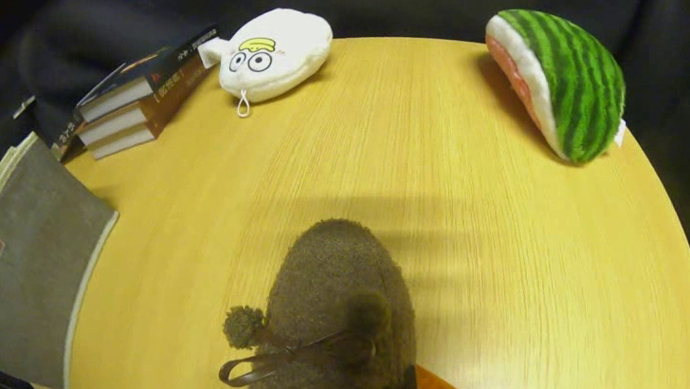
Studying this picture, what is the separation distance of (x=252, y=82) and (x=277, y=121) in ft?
0.24

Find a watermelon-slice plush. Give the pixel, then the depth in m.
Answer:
(562, 83), 0.225 m

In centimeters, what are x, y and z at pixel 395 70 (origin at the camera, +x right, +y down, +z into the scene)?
(6.7, -21.9, 43.8)

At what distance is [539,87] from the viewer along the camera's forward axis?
23.9 cm

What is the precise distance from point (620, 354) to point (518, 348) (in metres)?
0.09

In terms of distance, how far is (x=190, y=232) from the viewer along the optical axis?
28.2 cm

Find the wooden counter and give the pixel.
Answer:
[543,272]

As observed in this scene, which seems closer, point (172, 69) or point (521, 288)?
point (521, 288)

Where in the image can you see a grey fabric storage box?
(27,272)

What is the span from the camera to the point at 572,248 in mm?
206

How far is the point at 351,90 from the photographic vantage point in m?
0.41

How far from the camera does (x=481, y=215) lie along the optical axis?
24.3cm

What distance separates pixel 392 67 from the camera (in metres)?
0.45

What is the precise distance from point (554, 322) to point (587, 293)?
4.3cm

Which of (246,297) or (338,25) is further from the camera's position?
(338,25)

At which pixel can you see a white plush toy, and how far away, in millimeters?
(274, 54), 358 millimeters

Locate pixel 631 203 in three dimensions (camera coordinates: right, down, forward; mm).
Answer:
(296, -6, 225)

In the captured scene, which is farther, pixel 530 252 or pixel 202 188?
pixel 202 188

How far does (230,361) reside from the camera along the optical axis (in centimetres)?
17.8

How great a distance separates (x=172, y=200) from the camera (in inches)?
12.60

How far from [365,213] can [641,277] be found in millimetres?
262
